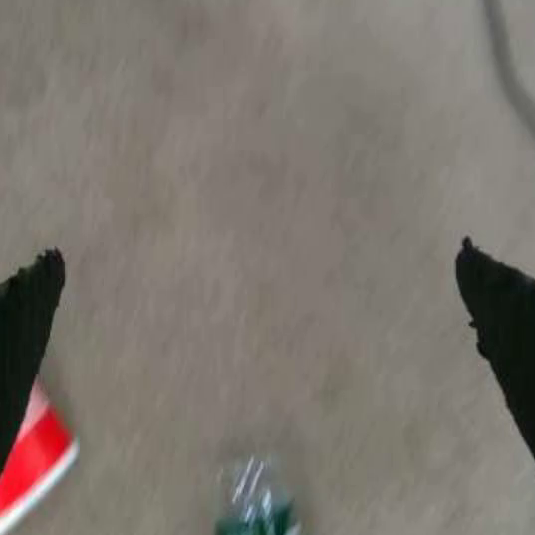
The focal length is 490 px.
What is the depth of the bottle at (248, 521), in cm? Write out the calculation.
Physical size: about 5.4 cm
Endpoints: (216, 521), (297, 521)
Size in pixels = 297 - 216 = 81 px
Depth = focal length * physical size / size in pixels = 490 * 5.4 / 81 = 32.7 cm
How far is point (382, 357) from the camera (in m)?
0.425
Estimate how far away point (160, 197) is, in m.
0.421
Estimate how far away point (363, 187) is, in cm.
46.7
